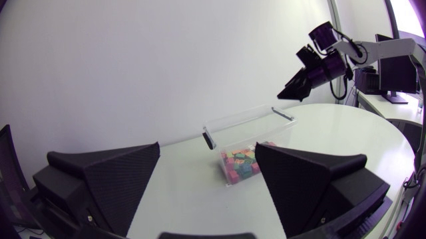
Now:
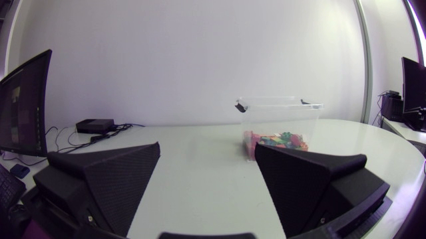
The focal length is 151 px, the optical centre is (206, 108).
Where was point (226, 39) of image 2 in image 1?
[181, 47]
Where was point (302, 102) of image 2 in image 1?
[273, 111]
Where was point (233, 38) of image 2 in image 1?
[189, 45]
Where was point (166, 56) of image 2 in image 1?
[121, 81]
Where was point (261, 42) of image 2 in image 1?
[221, 42]
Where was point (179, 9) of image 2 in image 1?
[124, 24]
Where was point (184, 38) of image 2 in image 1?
[135, 56]
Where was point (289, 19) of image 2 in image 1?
[250, 9]
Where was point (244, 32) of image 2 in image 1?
[200, 35]
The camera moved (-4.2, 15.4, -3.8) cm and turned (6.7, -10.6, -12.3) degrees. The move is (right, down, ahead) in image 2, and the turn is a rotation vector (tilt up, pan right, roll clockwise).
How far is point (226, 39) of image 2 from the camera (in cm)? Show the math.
In image 1: (181, 47)
Lens distortion: too large to triangulate
Depth by eye: about 72.9 cm
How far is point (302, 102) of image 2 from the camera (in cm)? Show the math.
In image 1: (273, 111)
Lens distortion: too large to triangulate
Depth by eye: about 51.4 cm
